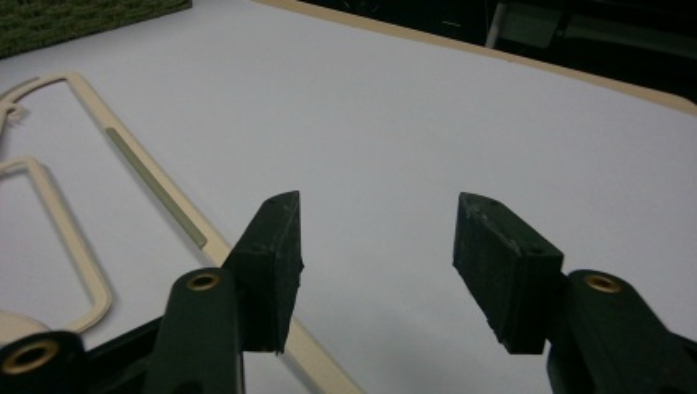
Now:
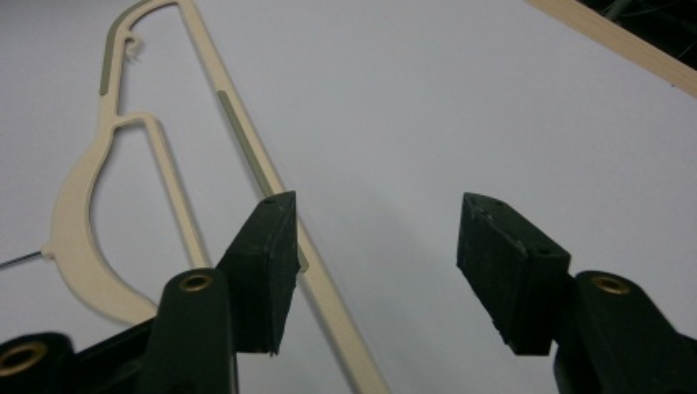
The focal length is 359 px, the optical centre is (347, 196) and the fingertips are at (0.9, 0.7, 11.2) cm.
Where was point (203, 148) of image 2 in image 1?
[92, 177]
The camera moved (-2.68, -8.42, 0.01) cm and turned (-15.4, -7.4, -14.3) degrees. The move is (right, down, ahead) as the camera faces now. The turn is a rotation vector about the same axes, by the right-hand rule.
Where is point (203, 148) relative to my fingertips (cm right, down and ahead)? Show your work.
In image 1: (92, 177)
Lens distortion: small
Corrected for the turn = (92, 177) rotated by (15.4, 7.4, 14.3) degrees = (165, 25)
Disparity in y = 25 - 148 = -123 px
Pixels from centre = 25 - 196 = -171 px
Depth = (focal length · move down - pixels from centre · move ahead) / disparity = (359 · (-8.42) - (-171) · 0.01) / (-123) = (-3022.78 - (-1.71)) / (-123) = -3021.07 / (-123) = 24.6 cm
Right of the camera = (x - centre x) · depth / focal length = (203 - 347) · 24.6 / 359 = -9.9 cm
Down from the camera = (y - centre y) · depth / focal length = (148 - 196) · 24.6 / 359 = -3.3 cm
From the fingertips = (right, down, depth) - fingertips = (-9.9, -3.3, 24.6) - (0.9, 0.7, 11.2) = (-10.8, -4.0, 13.4) cm
If I closed now, would that point be between the fingertips? no
